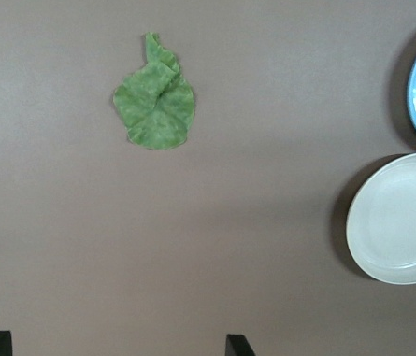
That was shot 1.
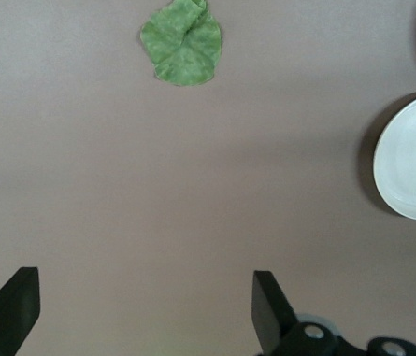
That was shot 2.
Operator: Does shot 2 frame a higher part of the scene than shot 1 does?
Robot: no
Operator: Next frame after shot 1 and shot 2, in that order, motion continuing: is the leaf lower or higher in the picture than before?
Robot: higher
